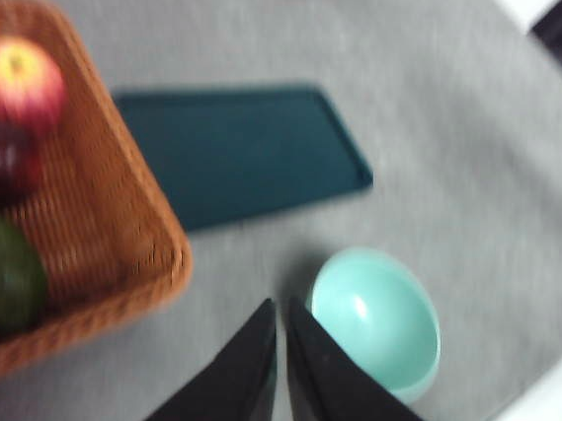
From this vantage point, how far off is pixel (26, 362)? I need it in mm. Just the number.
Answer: 252
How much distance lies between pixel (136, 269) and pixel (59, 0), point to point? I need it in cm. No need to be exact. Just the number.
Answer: 32
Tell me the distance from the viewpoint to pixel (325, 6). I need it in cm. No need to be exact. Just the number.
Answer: 68
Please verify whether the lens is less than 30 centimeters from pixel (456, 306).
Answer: Nope.
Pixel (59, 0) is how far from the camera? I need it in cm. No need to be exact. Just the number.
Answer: 47
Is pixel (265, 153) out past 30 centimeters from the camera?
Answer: Yep.
